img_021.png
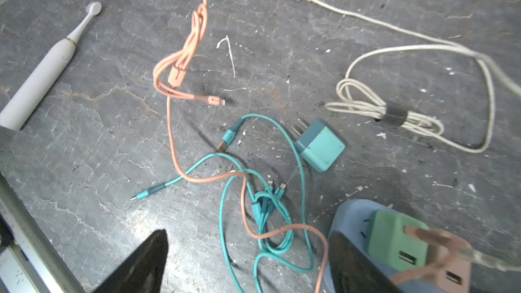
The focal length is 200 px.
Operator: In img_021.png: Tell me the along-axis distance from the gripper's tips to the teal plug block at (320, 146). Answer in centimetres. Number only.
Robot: 13.8
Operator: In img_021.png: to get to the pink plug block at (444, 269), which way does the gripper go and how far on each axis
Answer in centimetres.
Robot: 14.6 right, 7.4 down and 3.2 forward
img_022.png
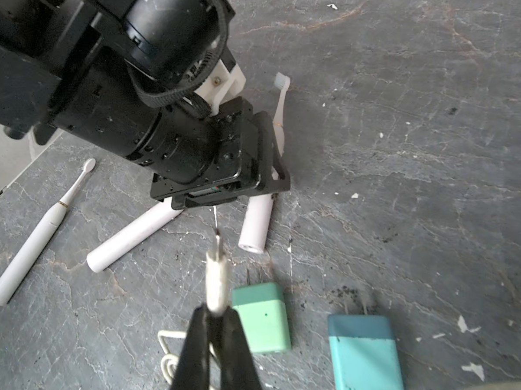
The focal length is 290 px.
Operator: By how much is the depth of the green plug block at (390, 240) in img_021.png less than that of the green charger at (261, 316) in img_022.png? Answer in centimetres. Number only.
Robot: 6.5
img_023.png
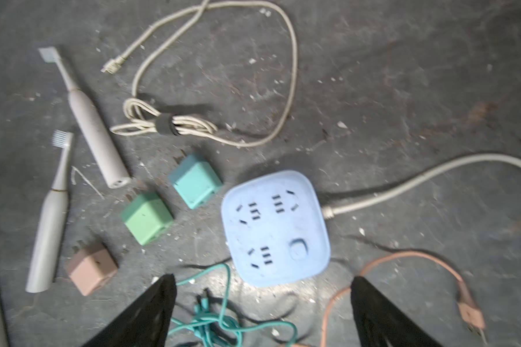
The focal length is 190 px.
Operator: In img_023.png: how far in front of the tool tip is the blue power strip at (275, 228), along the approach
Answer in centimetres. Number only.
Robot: 8.4
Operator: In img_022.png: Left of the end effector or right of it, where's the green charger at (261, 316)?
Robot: right
